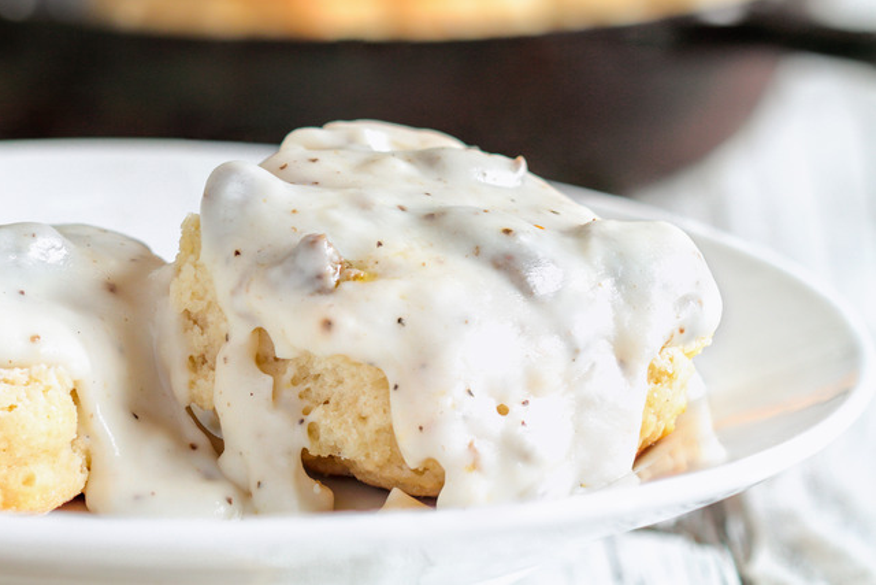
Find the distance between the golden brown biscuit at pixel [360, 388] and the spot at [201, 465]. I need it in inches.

1.1

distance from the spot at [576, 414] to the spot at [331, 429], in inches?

1.4

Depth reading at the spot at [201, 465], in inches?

10.2

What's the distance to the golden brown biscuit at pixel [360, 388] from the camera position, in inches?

9.9

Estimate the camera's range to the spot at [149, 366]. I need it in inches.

10.5

